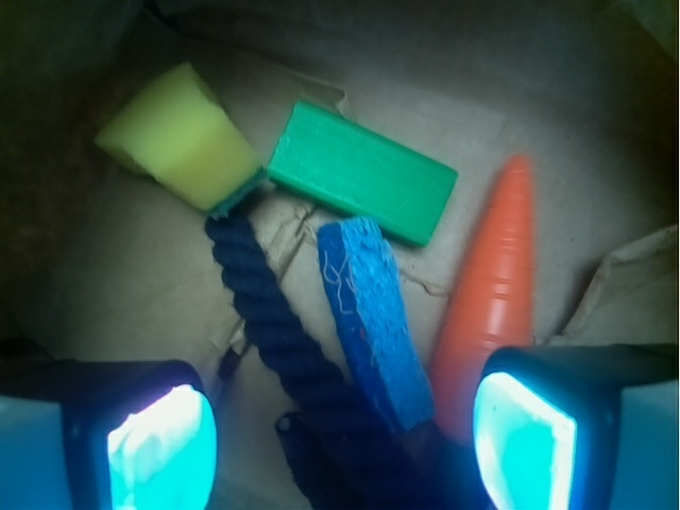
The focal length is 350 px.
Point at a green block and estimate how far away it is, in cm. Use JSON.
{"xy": [329, 159], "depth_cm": 12.4}
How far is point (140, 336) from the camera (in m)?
0.137
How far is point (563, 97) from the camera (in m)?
0.124
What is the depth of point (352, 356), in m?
0.112
